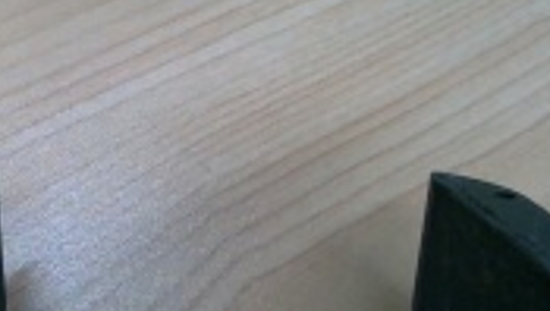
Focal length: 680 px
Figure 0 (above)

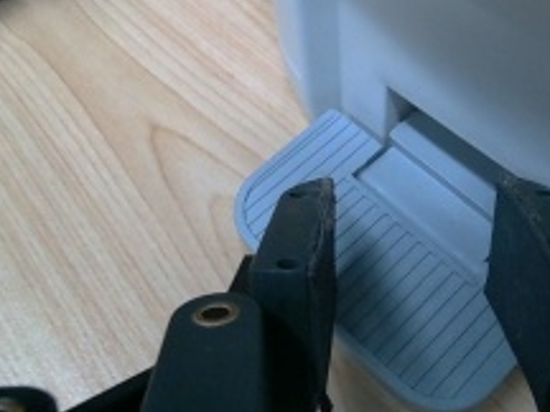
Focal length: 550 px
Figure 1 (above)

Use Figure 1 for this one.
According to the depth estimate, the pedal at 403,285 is 101mm from the camera.
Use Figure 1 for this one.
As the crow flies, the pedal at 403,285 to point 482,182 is 28mm.
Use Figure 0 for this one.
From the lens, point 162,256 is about 108mm away.
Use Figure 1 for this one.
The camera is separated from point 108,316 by 126mm.
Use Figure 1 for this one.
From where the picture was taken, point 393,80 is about 99mm away.
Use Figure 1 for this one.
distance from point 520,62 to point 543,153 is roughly 14mm
